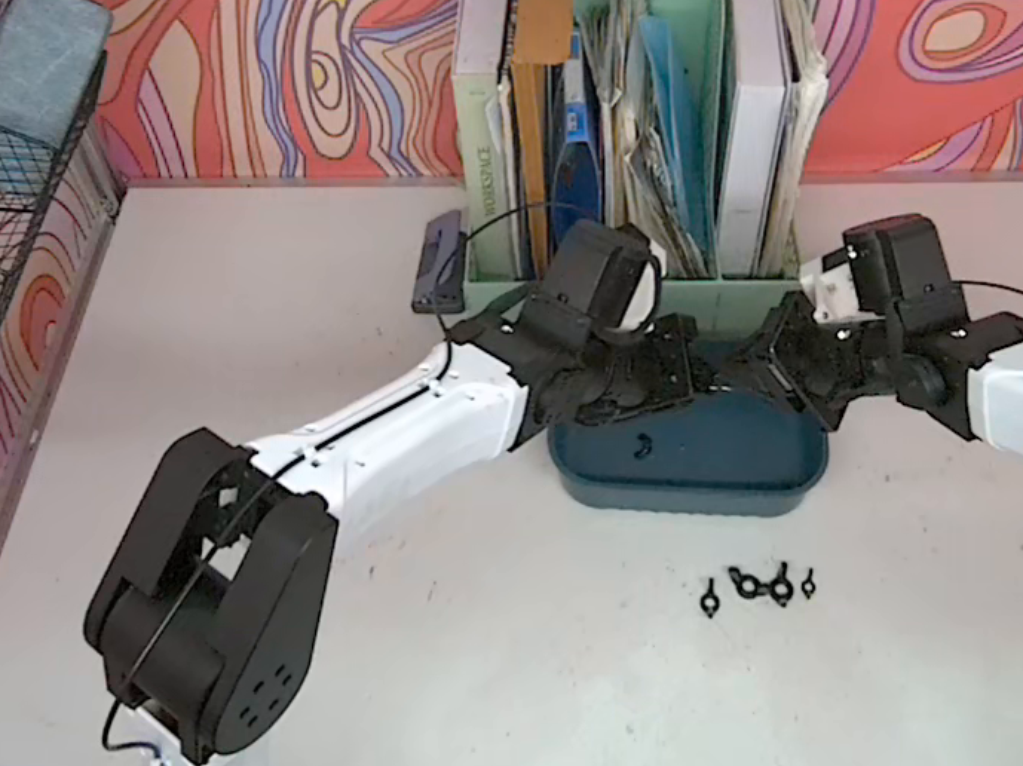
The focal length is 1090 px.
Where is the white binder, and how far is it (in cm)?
(756, 83), 93.7 cm
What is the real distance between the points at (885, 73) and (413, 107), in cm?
51.2
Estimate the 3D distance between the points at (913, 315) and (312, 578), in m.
0.437
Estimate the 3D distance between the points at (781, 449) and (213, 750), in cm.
62.5
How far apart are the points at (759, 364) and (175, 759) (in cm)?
46.8
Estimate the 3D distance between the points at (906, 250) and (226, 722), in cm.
50.2
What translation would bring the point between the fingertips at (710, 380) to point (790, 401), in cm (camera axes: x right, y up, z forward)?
5.6, -1.2, -5.3
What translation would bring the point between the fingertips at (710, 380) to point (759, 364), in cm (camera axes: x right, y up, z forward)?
2.6, 2.0, -8.5
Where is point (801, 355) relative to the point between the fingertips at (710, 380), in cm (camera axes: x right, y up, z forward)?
5.8, 2.6, -8.0
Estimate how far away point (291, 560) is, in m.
0.482
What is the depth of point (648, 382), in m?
0.798
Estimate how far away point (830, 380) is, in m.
0.801
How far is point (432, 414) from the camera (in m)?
0.597
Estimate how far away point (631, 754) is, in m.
0.845
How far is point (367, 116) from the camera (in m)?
1.196
